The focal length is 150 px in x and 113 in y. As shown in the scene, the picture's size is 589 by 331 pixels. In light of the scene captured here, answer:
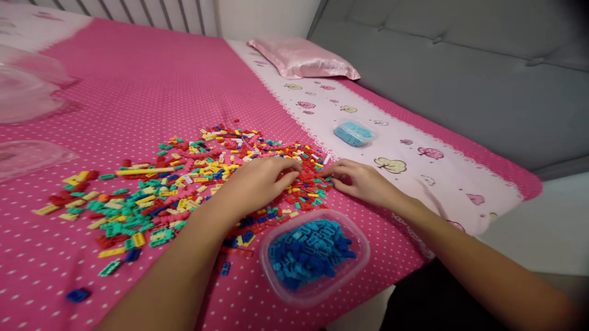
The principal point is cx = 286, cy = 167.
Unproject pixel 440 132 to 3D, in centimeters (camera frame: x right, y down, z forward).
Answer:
(58.6, -17.9, 55.1)

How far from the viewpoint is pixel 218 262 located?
0.539ft

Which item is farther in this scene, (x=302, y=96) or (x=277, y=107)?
(x=302, y=96)

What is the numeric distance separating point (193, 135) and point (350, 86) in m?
0.906

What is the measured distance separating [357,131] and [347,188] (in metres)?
0.249

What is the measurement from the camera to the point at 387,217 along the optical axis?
0.259 meters

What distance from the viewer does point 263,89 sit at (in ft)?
1.903

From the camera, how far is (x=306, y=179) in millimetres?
288

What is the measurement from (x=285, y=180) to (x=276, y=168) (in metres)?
0.033

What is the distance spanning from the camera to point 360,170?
0.784ft

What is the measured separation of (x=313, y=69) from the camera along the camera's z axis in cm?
75.9

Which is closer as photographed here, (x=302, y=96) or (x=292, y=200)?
(x=292, y=200)

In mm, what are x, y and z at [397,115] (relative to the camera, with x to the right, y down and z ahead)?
(477, -298, 625)

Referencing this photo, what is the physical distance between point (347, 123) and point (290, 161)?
1.056ft

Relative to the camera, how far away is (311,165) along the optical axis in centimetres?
31.9

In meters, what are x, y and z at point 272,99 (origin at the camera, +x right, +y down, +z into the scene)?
(-0.055, -0.327, 0.528)

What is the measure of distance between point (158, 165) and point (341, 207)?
329mm

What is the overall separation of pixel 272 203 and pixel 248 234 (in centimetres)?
6.9

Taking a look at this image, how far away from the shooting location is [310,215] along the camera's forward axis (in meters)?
0.193

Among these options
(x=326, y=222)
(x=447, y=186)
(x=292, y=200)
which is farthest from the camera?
(x=447, y=186)

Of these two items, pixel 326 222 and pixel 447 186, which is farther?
pixel 447 186

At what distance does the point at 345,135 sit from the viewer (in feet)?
1.380

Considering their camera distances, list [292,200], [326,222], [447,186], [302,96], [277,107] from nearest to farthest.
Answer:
1. [326,222]
2. [292,200]
3. [447,186]
4. [277,107]
5. [302,96]
